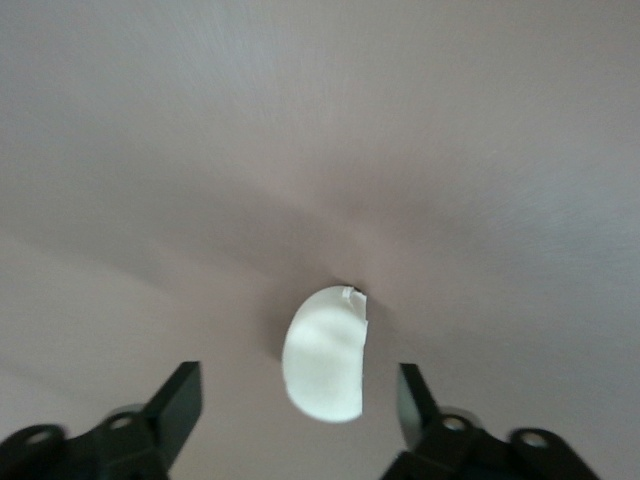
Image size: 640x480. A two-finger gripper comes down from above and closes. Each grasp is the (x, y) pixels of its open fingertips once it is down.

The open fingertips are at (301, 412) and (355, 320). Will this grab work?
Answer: No

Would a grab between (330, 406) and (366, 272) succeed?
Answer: Yes

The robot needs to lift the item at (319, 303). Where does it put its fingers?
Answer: [[268, 336], [384, 344]]

